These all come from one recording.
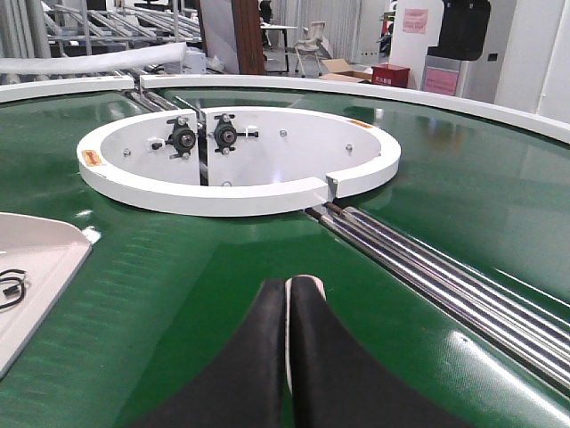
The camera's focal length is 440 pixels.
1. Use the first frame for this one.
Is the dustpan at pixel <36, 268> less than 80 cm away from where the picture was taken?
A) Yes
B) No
A
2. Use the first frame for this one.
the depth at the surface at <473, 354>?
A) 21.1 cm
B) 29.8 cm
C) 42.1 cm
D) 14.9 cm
C
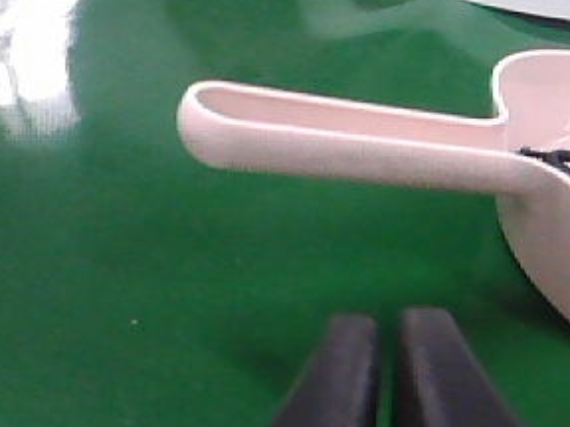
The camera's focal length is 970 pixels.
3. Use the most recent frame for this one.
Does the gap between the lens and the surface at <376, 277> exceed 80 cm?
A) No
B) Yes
A
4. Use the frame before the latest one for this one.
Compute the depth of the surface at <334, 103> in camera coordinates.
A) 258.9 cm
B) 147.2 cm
B
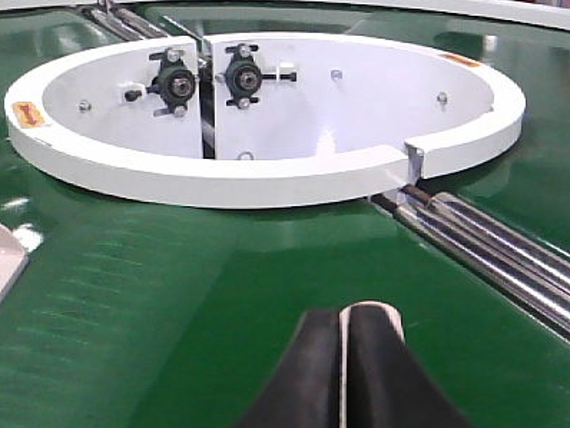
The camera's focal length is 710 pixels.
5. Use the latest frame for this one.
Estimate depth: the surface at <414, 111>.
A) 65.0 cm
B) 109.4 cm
B
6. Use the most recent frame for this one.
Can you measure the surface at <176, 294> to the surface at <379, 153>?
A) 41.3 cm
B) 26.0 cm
B
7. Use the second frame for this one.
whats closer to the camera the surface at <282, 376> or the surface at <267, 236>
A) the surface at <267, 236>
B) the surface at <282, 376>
B
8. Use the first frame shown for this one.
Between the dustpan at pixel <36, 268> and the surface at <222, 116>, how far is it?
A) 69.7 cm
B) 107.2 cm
A
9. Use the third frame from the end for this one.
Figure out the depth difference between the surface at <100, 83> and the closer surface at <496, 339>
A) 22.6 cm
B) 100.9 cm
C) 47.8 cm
B
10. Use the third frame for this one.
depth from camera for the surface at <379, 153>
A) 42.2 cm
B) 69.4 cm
B
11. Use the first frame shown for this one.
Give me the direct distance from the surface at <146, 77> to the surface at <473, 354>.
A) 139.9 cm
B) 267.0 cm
A
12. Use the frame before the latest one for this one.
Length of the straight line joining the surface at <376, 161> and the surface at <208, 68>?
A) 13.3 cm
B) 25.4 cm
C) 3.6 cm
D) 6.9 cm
B
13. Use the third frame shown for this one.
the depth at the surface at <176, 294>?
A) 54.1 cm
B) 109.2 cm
A
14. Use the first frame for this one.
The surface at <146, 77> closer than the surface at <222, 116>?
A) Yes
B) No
B
